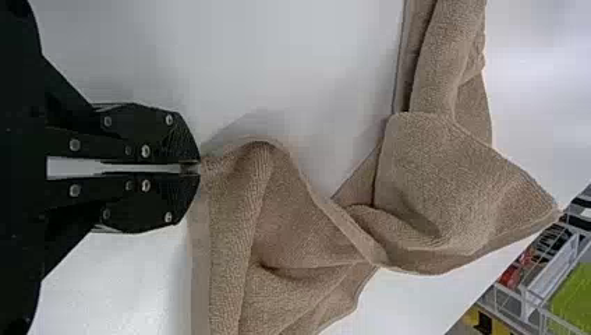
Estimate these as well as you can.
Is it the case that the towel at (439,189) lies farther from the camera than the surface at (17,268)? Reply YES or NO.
YES
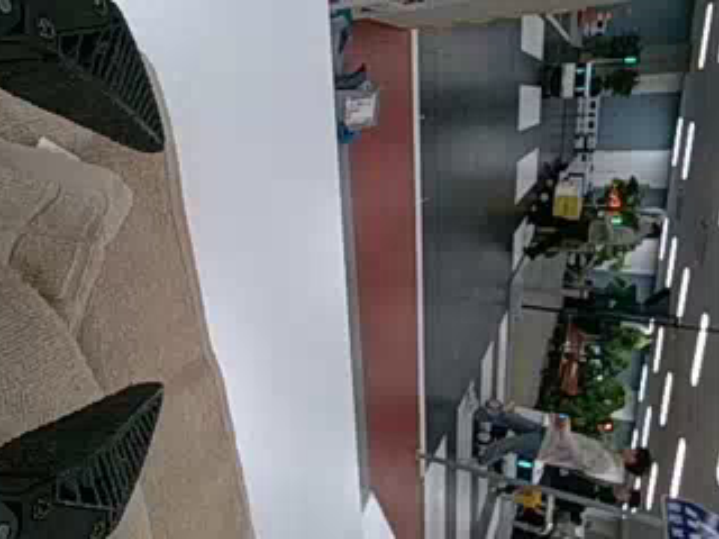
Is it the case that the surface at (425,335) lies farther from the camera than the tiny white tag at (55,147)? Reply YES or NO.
YES
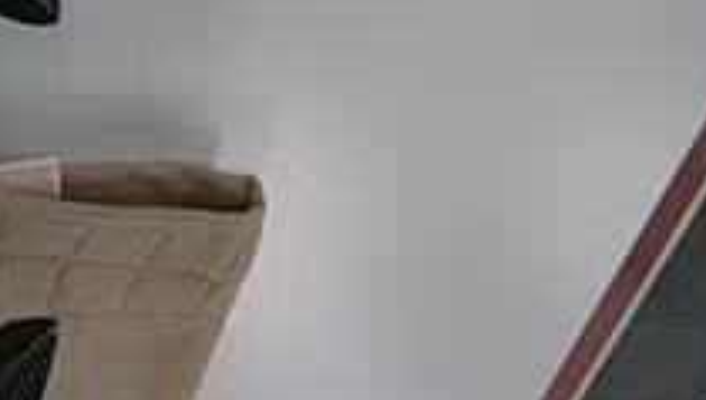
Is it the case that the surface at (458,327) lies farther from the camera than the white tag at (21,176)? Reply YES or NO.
YES
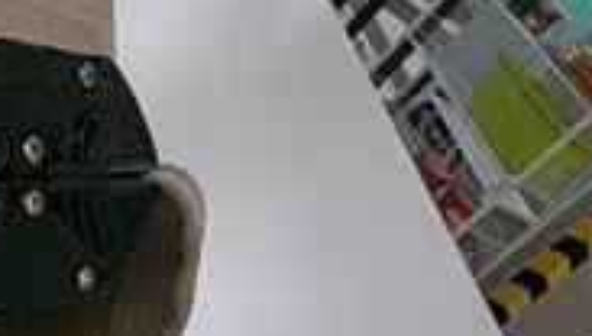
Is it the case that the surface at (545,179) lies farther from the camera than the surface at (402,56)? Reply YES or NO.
NO
